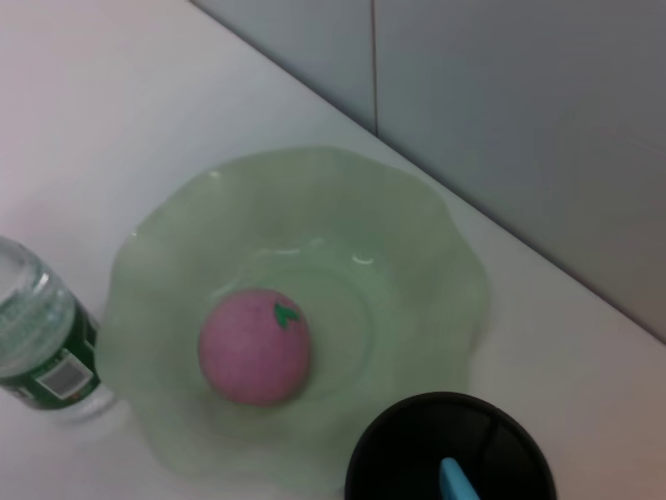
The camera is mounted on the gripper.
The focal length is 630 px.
The real-world distance between the point at 510,145 and the point at 487,74 is approximately five centimetres.
As the crow flies, the point at 92,51 to the point at 182,245 is twenty-seven centimetres.
The vector from the point at 496,49 to the point at 211,376 has a length of twenty-four centimetres.
Relative to the camera, the point at 510,145 sits at a depth of thirty-eight centimetres.
